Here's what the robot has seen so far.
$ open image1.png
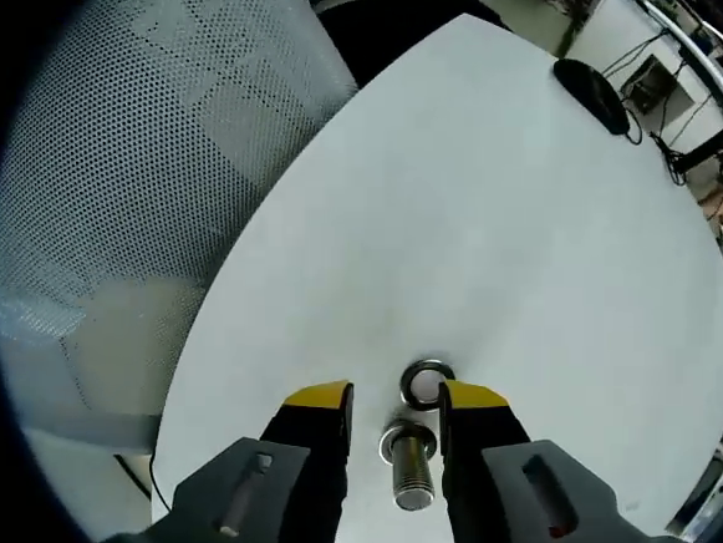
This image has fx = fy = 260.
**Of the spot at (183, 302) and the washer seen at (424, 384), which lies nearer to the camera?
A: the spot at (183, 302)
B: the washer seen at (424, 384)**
B: the washer seen at (424, 384)

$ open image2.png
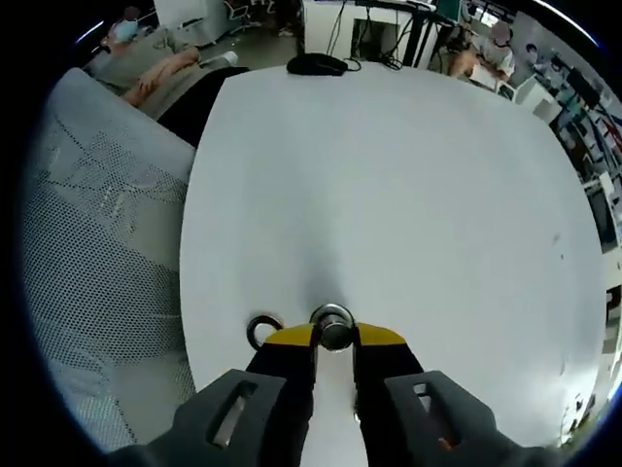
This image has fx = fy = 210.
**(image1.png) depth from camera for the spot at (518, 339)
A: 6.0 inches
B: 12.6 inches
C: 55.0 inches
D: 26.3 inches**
A: 6.0 inches

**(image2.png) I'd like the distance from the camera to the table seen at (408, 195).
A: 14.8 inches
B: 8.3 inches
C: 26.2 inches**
B: 8.3 inches

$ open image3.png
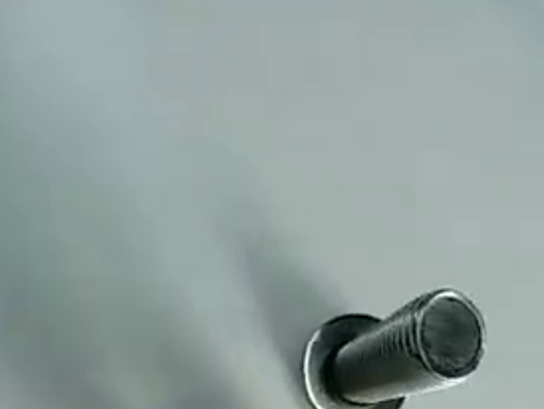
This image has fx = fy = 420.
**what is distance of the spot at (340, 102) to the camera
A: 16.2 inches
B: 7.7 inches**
B: 7.7 inches

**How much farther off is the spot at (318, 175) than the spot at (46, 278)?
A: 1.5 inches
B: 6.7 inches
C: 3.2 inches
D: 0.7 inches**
A: 1.5 inches

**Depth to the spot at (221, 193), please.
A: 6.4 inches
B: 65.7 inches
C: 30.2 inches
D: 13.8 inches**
A: 6.4 inches

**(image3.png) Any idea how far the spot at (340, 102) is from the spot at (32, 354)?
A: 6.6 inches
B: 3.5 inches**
A: 6.6 inches

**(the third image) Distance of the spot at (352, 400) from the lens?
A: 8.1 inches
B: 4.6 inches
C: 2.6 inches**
B: 4.6 inches

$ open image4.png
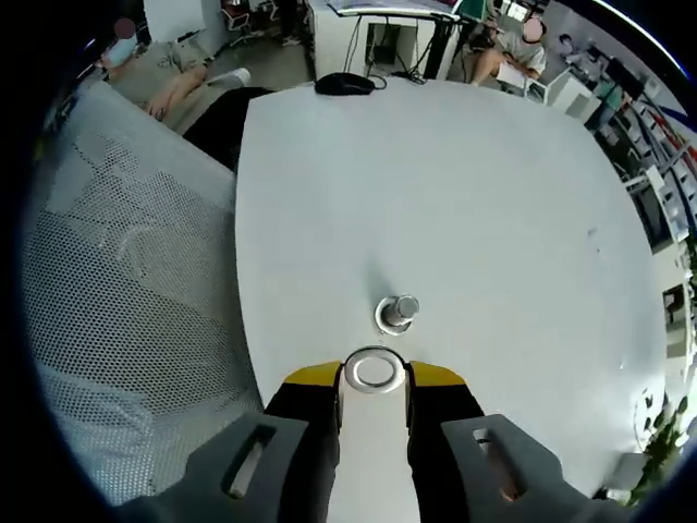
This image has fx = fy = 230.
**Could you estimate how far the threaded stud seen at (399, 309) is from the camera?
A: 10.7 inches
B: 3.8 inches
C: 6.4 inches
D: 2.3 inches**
C: 6.4 inches

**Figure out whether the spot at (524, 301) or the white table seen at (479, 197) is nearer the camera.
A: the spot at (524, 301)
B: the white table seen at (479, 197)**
A: the spot at (524, 301)

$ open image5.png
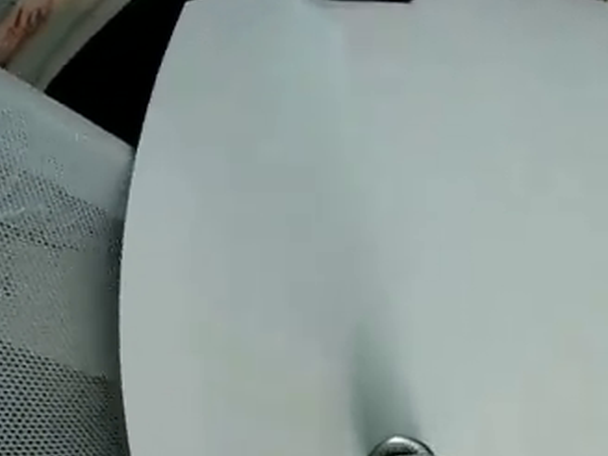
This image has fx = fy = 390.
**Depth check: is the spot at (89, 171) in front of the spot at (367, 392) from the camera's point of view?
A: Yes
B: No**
B: No

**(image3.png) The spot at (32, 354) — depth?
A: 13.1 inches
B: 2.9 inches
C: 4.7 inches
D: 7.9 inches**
C: 4.7 inches

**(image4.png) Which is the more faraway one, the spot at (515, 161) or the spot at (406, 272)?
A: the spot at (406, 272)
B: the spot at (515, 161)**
B: the spot at (515, 161)

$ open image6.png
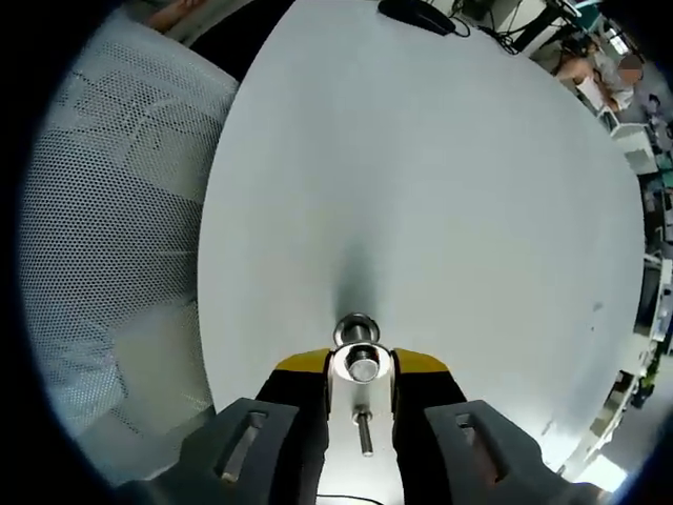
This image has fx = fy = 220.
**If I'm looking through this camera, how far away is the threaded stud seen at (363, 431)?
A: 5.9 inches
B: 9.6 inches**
A: 5.9 inches

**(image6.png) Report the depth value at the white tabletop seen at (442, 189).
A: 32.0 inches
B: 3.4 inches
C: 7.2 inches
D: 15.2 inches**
C: 7.2 inches

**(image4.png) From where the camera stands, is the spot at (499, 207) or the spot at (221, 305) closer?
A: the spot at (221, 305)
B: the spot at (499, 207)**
A: the spot at (221, 305)

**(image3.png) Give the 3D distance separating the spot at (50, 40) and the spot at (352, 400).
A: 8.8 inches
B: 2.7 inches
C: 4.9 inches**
A: 8.8 inches

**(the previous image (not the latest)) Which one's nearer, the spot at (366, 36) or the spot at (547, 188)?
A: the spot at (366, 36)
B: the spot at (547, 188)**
B: the spot at (547, 188)

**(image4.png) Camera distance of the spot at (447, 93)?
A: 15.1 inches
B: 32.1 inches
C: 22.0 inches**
A: 15.1 inches

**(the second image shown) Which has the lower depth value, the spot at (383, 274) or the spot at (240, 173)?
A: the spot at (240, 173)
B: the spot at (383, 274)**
B: the spot at (383, 274)

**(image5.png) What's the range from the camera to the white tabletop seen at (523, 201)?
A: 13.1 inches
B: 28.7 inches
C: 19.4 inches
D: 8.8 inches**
D: 8.8 inches

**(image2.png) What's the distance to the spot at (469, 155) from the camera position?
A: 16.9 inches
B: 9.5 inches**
B: 9.5 inches

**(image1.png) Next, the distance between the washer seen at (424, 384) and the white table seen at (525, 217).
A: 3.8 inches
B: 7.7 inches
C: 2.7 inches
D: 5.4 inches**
D: 5.4 inches

